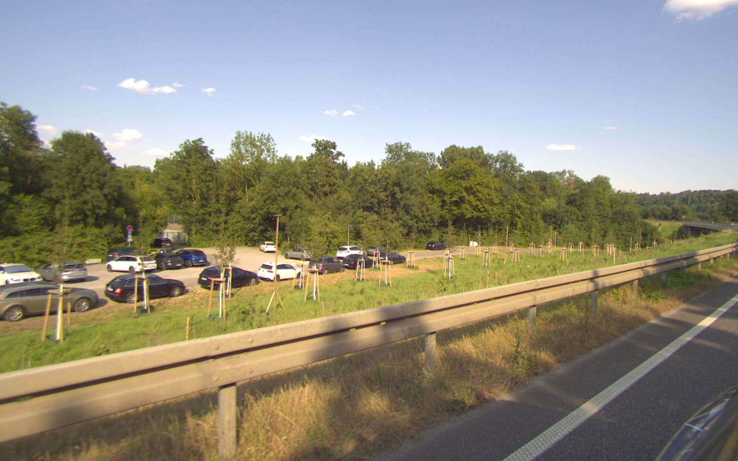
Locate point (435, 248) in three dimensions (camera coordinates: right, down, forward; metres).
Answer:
(11.68, 3.03, 71.14)

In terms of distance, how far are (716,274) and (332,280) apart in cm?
2712

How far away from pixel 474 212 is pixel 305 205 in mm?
35925

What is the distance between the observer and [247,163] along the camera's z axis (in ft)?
206

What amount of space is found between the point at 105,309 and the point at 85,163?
89.6ft

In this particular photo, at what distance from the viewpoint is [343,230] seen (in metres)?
54.3

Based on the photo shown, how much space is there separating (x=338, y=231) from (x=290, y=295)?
2641 centimetres

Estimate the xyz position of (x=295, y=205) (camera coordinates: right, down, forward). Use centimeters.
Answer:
(-999, -337, 5556)

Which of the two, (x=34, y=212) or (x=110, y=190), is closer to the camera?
(x=34, y=212)

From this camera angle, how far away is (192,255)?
39.2 m

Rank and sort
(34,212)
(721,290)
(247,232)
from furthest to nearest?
(247,232)
(34,212)
(721,290)

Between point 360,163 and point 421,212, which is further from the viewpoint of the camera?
point 421,212

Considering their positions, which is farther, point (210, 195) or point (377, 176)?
point (210, 195)

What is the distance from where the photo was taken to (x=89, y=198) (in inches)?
1604

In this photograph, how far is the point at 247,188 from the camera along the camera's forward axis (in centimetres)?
6629

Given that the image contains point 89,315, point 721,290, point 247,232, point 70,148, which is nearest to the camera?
point 721,290

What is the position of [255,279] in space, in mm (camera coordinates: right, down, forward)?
(-8575, 3550, 30767)

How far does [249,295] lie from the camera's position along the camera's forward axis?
27.1 metres

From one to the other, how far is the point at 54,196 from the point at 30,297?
2608 centimetres

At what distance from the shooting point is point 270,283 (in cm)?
3201

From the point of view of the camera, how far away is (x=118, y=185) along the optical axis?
52550mm

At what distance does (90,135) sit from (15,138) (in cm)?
769

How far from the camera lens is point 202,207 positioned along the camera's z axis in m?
61.9
